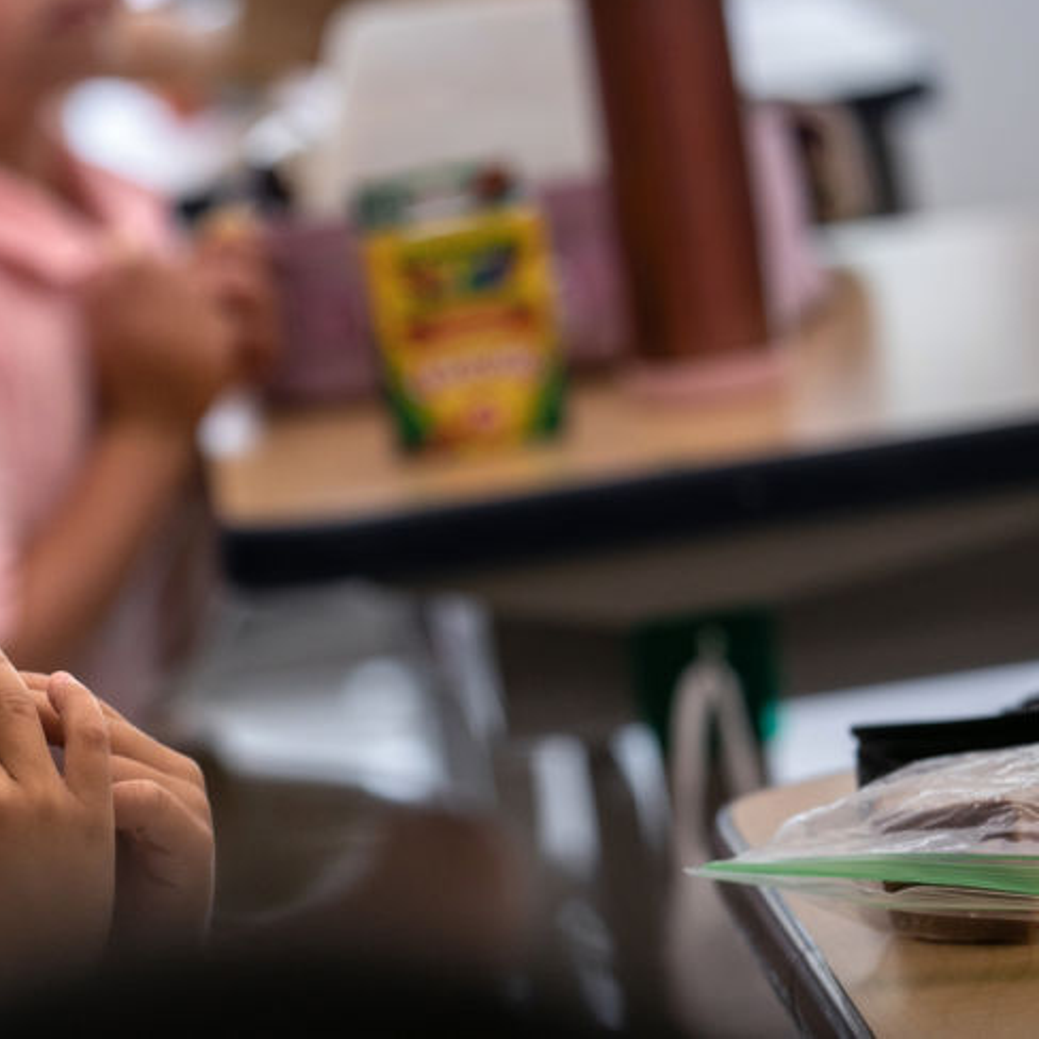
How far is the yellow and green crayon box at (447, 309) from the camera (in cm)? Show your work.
Opposite edges: (459, 165), (459, 452)
True size ≈ 13.3 cm
Size in the image = 452 - 165 = 287 px
Focal length ≈ 5500 px
Distance = focal length · true size / size in the image = 5500 · 13.3 / 287 = 254.9 cm
